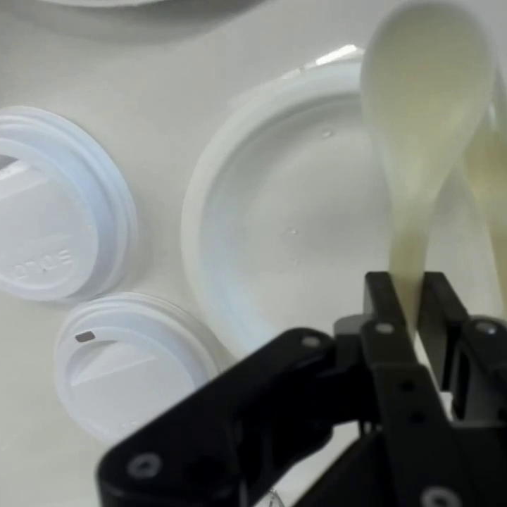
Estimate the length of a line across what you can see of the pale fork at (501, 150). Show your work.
Actual span ≈ 8.3 cm
Endpoints: (501, 71), (501, 298)
Span in the image = 298 - 71 = 227 px
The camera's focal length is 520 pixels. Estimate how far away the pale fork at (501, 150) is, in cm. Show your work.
Depth = focal length * actual span / span in the image = 520 * 8.3 / 227 = 19.0 cm
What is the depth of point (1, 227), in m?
0.220
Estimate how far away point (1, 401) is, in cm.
28.5
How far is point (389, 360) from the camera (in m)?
0.110
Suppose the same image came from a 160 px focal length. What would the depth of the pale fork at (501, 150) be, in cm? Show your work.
Depth = focal length * actual span / span in the image = 160 * 8.3 / 227 = 5.9 cm
